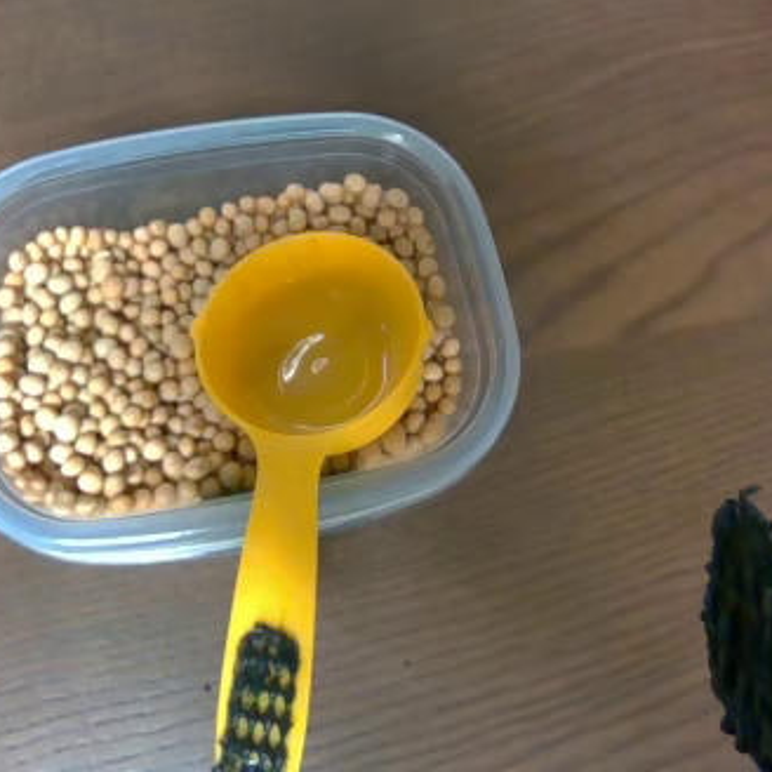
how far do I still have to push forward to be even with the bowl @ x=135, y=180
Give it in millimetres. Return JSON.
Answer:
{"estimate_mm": 160}
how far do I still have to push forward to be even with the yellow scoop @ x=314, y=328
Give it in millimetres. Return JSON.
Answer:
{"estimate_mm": 145}
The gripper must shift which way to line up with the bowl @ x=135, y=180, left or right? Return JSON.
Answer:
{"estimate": "left"}
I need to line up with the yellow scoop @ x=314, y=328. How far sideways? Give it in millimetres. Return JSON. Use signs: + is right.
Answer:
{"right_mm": 4}
